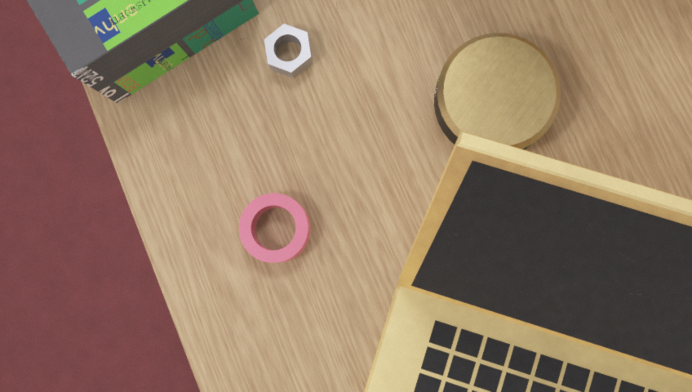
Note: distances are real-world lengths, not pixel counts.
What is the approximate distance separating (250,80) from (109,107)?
0.109 meters

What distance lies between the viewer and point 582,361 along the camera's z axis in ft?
1.523

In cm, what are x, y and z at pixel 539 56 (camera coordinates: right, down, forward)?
(13.4, -9.6, 46.3)

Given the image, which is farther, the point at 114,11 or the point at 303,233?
the point at 303,233

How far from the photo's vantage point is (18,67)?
1.469 metres

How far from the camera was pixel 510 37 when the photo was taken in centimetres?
46.5

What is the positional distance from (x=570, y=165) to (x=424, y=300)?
0.671 feet

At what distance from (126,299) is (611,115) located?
45.59 inches

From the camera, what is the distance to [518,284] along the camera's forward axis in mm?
407

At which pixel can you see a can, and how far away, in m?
[498,91], 0.462 m

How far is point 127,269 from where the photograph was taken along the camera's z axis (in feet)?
4.638

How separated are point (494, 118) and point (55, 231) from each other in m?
1.213

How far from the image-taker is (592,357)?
18.27 inches

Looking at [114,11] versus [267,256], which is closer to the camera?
[114,11]

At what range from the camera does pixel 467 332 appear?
46.9cm

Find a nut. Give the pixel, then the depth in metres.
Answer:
(284,37), 0.498 metres

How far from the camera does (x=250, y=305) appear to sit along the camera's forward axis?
49.0cm

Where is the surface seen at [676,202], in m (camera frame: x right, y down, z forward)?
(0.142, 0.003, 0.289)

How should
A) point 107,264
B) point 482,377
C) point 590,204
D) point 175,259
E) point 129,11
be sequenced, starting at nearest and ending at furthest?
point 590,204
point 129,11
point 482,377
point 175,259
point 107,264
